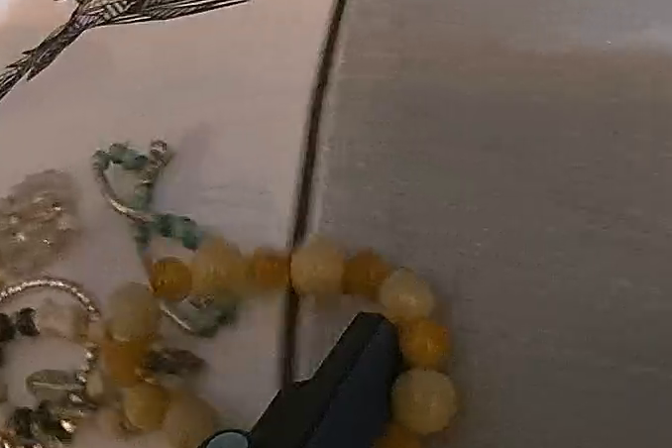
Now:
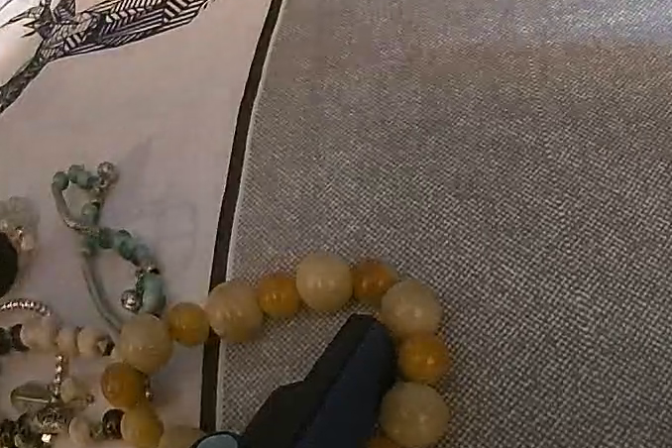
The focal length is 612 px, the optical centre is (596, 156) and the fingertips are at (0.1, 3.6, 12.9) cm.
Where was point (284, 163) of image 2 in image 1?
[365, 157]
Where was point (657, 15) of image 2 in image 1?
out of view
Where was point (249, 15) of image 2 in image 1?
out of view
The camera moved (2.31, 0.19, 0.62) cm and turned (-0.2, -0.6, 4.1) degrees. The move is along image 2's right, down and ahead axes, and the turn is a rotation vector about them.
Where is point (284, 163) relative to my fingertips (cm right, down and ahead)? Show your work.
In image 1: (365, 157)
Lens distortion: too large to triangulate
Depth by eye ≈ 15.0 cm
Right of the camera ≈ -8.4 cm
Down from the camera ≈ 0.2 cm
From the fingertips = (right, down, depth) - fingertips = (-8.4, 0.2, 15.0) - (0.1, 3.6, 12.9) = (-8.5, -3.4, 2.1) cm
Would the fingertips close on that exact spot? no
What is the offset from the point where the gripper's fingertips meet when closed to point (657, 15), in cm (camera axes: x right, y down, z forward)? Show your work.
In image 1: out of view, so can't triangulate
Depth by eye ≈ 18.5 cm
Right of the camera = (x - centre x) × depth / focal length = (657 - 596) × 18.5 / 612 = 1.8 cm
Down from the camera = (y - centre y) × depth / focal length = (15 - 156) × 18.5 / 612 = -4.3 cm
From the fingertips = (right, down, depth) - fingertips = (1.8, -4.3, 18.5) - (0.1, 3.6, 12.9) = (1.7, -7.9, 5.6) cm
Would the fingertips close on that exact spot? no
